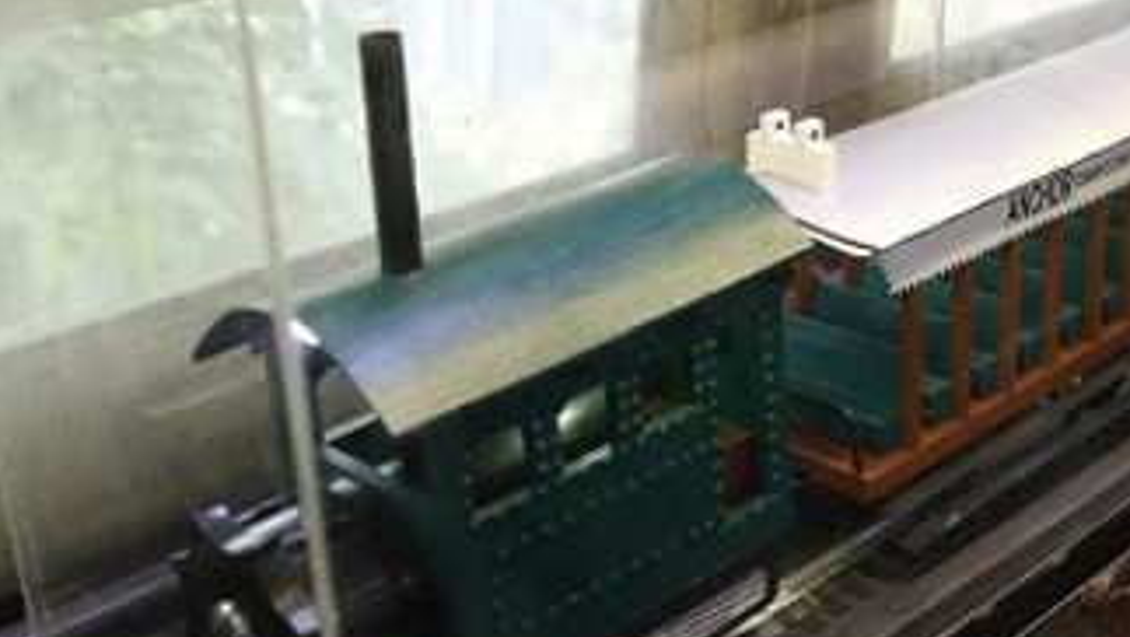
Operator: Looking at the picture, what's the actual width of the black chimney pipe? Use centimetres. Tell me briefly.
Robot: About 1.5 cm.
Operator: What would the black chimney pipe measure tip to tip? Use centimetres. Tell me briefly.
Robot: I'd guess 8.3 cm.
